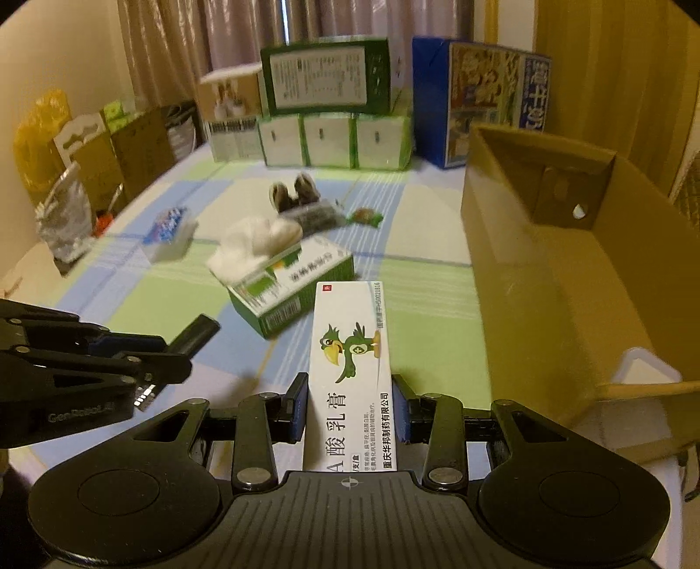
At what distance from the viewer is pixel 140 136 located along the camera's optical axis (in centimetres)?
100.5

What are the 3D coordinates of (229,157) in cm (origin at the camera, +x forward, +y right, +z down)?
(58.0, -23.9, -29.2)

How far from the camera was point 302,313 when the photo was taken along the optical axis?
307 millimetres

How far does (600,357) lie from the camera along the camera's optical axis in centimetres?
24.4

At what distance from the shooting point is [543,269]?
0.148 m

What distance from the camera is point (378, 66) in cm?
38.3

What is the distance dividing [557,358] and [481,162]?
21.6cm

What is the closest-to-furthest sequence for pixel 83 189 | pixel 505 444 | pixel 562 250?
pixel 505 444, pixel 562 250, pixel 83 189

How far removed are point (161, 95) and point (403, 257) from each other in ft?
6.363

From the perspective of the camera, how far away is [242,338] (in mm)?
290

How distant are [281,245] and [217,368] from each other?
141mm

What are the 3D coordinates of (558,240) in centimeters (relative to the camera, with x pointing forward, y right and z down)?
(36.2, 27.5, -8.3)

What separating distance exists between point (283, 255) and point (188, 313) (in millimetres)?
119

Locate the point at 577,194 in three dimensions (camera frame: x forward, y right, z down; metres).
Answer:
(0.339, 0.302, -0.144)

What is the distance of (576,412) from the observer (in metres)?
0.105

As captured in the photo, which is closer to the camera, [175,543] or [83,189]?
[175,543]

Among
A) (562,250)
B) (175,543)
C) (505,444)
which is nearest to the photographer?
(175,543)

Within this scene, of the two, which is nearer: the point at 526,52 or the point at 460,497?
the point at 460,497

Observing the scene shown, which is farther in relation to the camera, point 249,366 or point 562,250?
point 562,250

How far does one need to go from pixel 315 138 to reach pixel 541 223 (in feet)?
1.212

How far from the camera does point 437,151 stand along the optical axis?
491 mm

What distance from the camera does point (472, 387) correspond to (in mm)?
242

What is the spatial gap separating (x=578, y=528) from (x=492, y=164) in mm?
261
